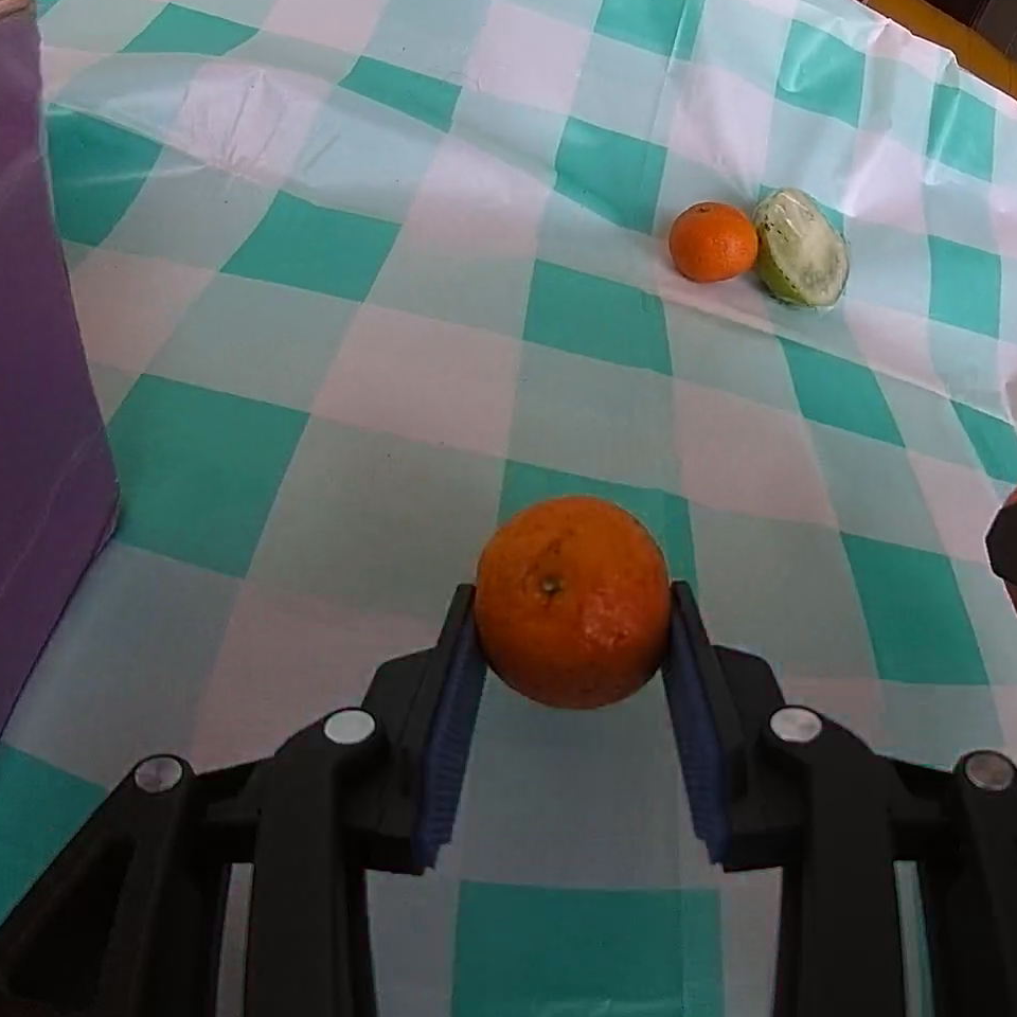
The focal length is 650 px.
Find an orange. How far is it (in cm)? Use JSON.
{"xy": [570, 595], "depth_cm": 9.9}
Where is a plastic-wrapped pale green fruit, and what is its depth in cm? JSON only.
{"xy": [800, 261], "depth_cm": 29.8}
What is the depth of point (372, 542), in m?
0.155
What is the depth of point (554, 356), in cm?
22.6
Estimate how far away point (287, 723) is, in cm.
11.7
